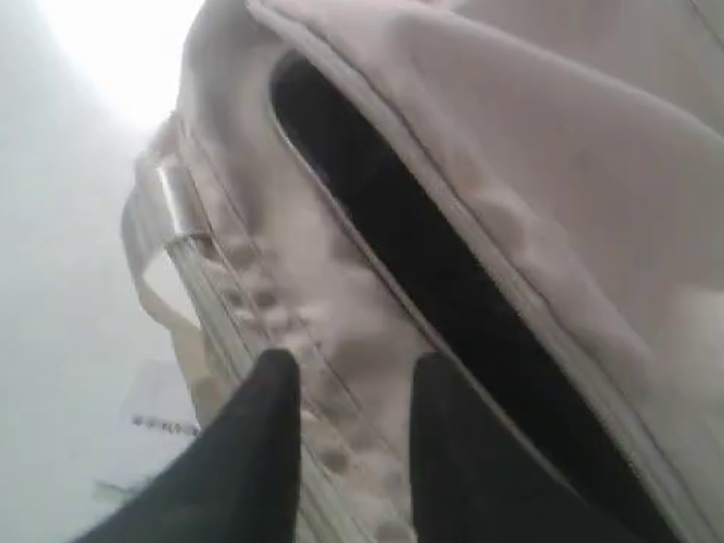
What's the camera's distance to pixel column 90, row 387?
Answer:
40 centimeters
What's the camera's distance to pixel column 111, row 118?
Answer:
52 centimeters
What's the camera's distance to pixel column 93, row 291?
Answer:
43 centimeters
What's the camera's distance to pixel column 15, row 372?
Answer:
41 centimeters
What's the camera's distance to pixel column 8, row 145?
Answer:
52 centimeters
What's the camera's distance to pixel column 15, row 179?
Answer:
50 centimeters
